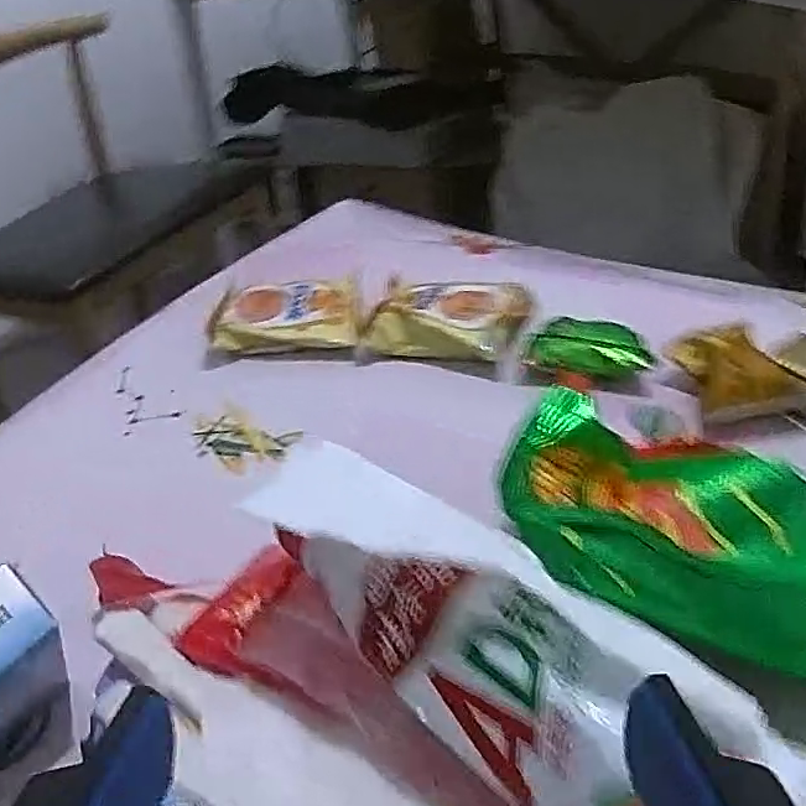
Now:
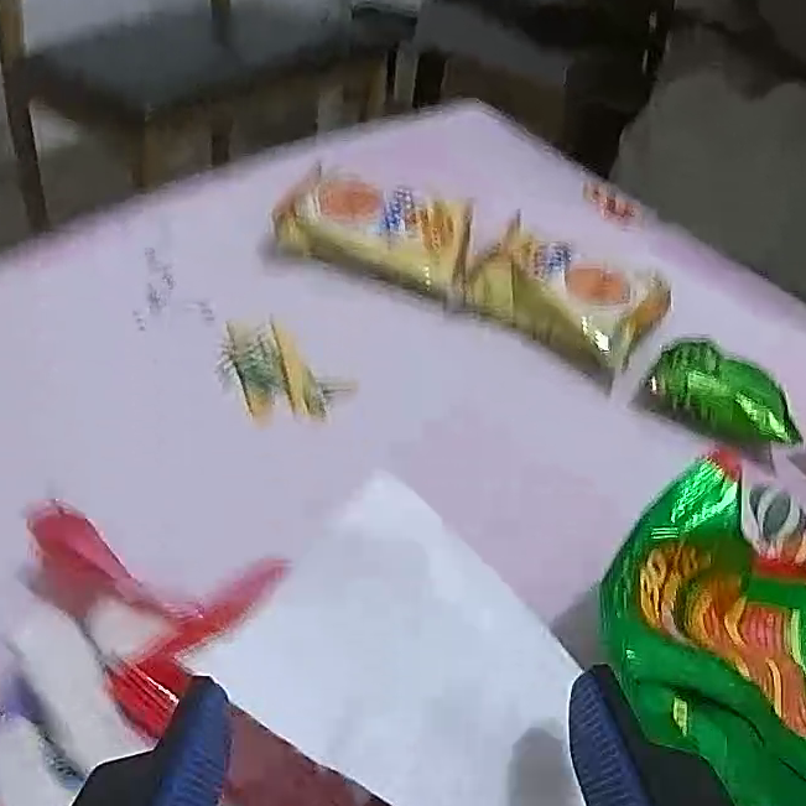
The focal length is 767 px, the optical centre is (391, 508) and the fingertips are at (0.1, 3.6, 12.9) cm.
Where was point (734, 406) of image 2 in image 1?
[596, 355]
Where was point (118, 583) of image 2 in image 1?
[161, 590]
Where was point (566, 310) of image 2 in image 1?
[447, 329]
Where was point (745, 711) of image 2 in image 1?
[634, 532]
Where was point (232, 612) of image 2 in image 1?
[246, 574]
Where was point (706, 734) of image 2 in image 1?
[598, 548]
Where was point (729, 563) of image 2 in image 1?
[608, 456]
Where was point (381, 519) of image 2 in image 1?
[318, 460]
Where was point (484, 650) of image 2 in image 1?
[411, 519]
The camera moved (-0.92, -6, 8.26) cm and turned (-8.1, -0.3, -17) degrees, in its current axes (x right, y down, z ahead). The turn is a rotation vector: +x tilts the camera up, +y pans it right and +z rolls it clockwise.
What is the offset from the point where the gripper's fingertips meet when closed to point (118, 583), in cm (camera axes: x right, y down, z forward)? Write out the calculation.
Match in image 1: (161, 590)
Lens distortion: small
Without the rotation = (161, 590) rotated by (8.1, 0.3, 17) degrees = (167, 413)
Parallax in y = 413 - 583 = -170 px
Pixels from centre = 413 - 508 = -95 px
Depth = (focal length * move down - pixels from centre * move ahead) / parallax = (767 * (-6) - (-95) * 8.26) / (-170) = (-4602 - (-784.7)) / (-170) = -3817.3 / (-170) = 22.5 cm
Right of the camera ~ -8.4 cm
Down from the camera ~ 2.3 cm
Offset = (right, down, depth) - fingertips = (-8.4, 2.3, 22.5) - (0.1, 3.6, 12.9) = (-8.5, -1.3, 9.6) cm
If I closed now, would that point be between the fingertips? no
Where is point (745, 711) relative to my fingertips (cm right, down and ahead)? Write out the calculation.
Match in image 1: (634, 532)
Lens distortion: too large to triangulate
Estimated depth ~ 19.7 cm
Right of the camera ~ 10.1 cm
Down from the camera ~ 5.8 cm
Offset = (right, down, depth) - fingertips = (10.1, 5.8, 19.7) - (0.1, 3.6, 12.9) = (10.0, 2.2, 6.8) cm
If I closed now, would that point be between the fingertips? no
